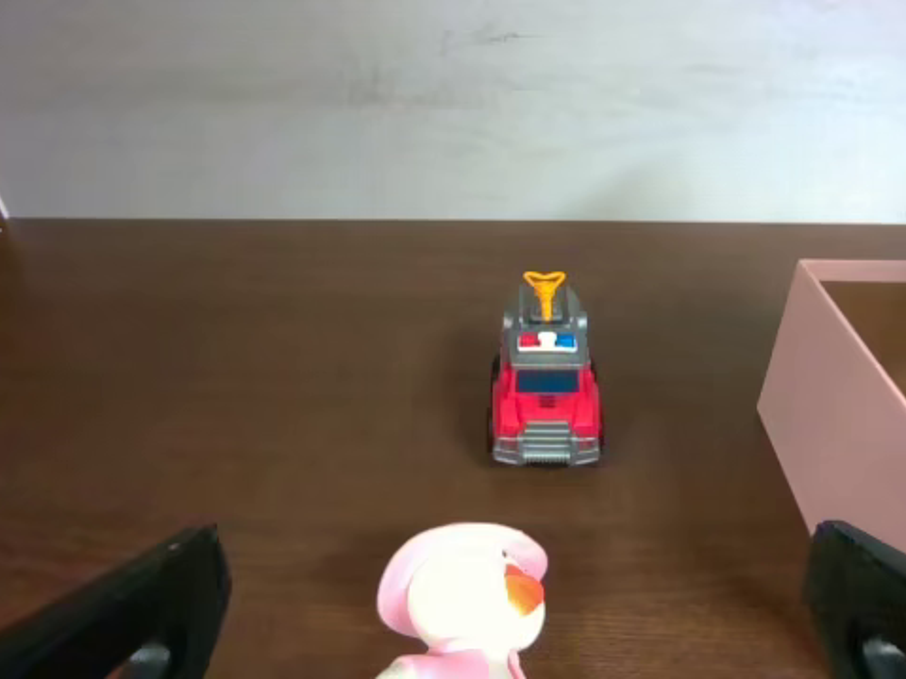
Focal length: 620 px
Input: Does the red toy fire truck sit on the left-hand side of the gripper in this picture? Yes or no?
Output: No
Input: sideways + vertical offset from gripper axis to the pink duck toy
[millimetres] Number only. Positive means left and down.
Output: [21, 113]
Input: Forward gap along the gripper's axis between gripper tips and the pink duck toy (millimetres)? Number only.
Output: 94
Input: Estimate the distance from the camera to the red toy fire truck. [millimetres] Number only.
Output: 325
